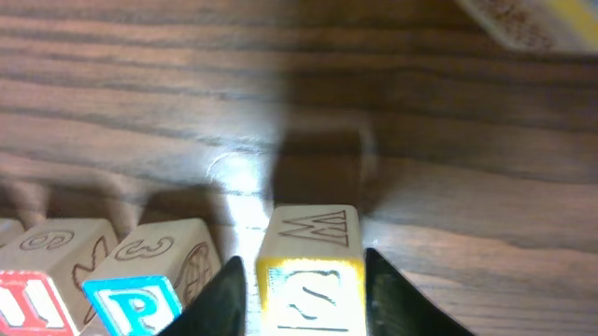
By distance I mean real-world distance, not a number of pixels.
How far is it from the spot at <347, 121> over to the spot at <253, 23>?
approx. 4.0 centimetres

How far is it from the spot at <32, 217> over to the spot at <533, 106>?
approx. 18.7 centimetres

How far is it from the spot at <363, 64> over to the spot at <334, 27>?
approx. 1.3 centimetres

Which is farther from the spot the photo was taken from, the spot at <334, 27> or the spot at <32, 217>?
the spot at <32, 217>

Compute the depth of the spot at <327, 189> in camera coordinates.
approx. 10.5 centimetres

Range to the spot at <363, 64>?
approx. 8.8 centimetres

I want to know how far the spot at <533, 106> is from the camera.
approx. 8.8 centimetres

